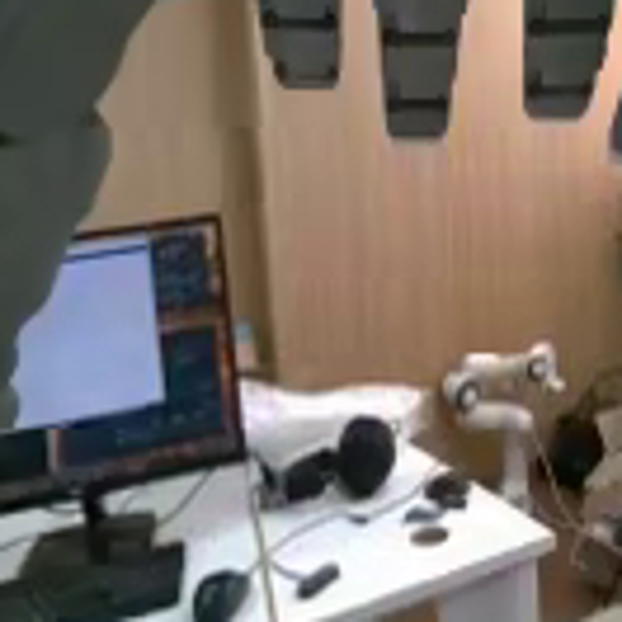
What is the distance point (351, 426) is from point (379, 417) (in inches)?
4.47

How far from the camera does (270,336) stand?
107.81 inches

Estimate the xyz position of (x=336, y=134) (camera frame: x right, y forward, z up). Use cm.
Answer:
(11.4, 276.1, 56.1)

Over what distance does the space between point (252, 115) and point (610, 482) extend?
1.81 meters

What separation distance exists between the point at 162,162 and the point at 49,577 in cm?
195.8

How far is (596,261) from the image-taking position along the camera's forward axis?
124.56 inches

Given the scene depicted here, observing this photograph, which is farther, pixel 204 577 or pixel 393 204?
pixel 393 204

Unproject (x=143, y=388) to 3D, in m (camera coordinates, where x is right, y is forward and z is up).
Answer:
(-0.272, 1.091, -0.097)

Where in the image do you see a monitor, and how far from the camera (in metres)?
(110, 355), 1.089 metres

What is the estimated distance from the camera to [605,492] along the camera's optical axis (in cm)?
217.5

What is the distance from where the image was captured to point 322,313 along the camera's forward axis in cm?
272.8

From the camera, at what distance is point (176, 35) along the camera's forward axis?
279.4 cm

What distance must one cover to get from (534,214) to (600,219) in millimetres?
407

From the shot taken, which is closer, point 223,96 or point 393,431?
point 393,431

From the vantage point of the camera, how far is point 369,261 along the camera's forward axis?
2796mm

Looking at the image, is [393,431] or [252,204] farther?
[252,204]

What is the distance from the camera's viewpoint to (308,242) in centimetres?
271.6

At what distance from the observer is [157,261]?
110.8 centimetres

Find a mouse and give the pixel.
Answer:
(219, 600)
